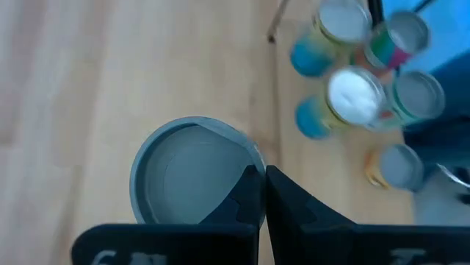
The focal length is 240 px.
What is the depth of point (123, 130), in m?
0.35
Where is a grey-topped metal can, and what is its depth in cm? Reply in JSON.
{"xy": [415, 105], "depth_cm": 29.3}
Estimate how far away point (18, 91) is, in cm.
34.1
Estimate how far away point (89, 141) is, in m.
0.34
